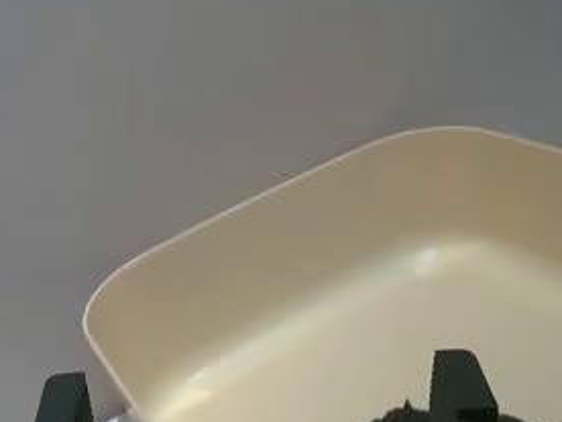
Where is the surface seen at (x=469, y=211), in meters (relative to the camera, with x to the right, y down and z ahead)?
(0.107, 0.000, 0.468)

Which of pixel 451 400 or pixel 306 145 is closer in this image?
pixel 451 400

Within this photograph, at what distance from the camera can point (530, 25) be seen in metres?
0.510

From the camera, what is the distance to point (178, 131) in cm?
39.0

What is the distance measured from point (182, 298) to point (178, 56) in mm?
118

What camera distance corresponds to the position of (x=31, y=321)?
37.4 cm

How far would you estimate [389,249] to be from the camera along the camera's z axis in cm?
46.8

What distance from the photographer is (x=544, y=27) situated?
51.8 cm

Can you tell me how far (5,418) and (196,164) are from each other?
157 mm

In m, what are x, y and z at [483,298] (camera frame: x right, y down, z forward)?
(0.107, 0.047, 0.434)

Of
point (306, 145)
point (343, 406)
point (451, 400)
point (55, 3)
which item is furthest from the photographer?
point (306, 145)

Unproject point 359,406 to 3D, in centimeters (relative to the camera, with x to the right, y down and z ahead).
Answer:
(3.6, 9.1, 37.3)

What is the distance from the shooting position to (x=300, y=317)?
1.420 ft

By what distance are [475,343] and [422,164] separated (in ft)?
0.366

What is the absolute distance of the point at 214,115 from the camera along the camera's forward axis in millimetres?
399

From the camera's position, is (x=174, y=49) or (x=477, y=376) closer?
(x=477, y=376)

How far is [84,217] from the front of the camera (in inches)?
14.73

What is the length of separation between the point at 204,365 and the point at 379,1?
21.3cm

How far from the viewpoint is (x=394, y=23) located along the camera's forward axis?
0.447 metres

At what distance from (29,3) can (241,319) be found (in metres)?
0.190

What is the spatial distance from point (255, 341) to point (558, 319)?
154 millimetres

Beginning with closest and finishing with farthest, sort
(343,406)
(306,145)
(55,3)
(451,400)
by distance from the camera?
(451,400) → (55,3) → (343,406) → (306,145)
